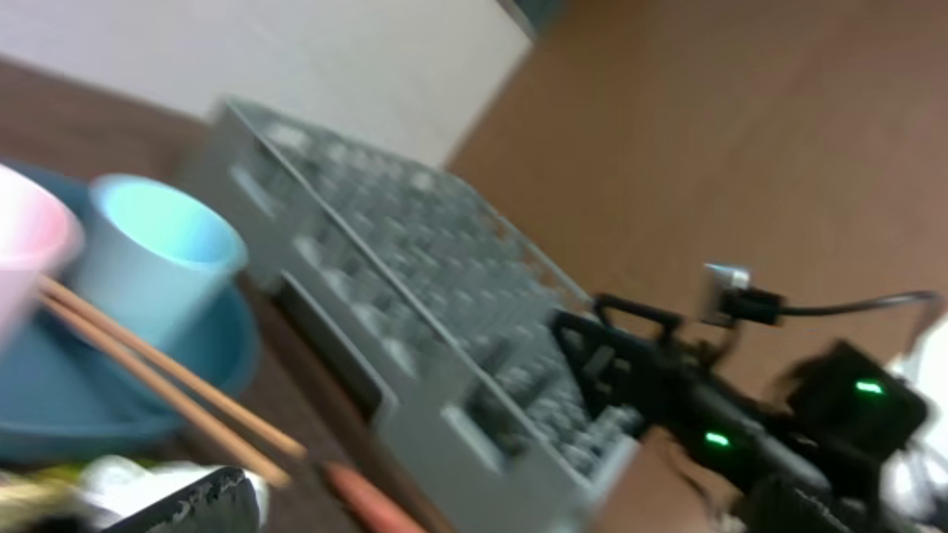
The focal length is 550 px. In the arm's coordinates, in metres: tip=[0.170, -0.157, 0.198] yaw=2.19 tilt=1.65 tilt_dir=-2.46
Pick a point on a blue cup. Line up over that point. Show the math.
Blue cup: pixel (161, 261)
Where the gripper would land: below the picture
Offset right in the picture ≈ -0.131 m
Offset up in the picture ≈ 0.194 m
Picture right, in the arm's axes = (cos(yaw), sin(yaw)) = (cos(2.19), sin(2.19)) = (-0.580, 0.814)
Picture up, in the arm's axes = (-sin(yaw), cos(yaw)) = (-0.814, -0.580)
Move = offset right × picture right + offset up × picture up = -0.131 × (-0.580, 0.814) + 0.194 × (-0.814, -0.580) = (-0.082, -0.219) m
Target = tip + move = (0.170, -0.157) + (-0.082, -0.219) = (0.088, -0.376) m
Distance to move = √((-0.082)² + (-0.219)²) = 0.234 m
Already lined up (within 0.02 m)? 0.234 ≥ 0.02, so no
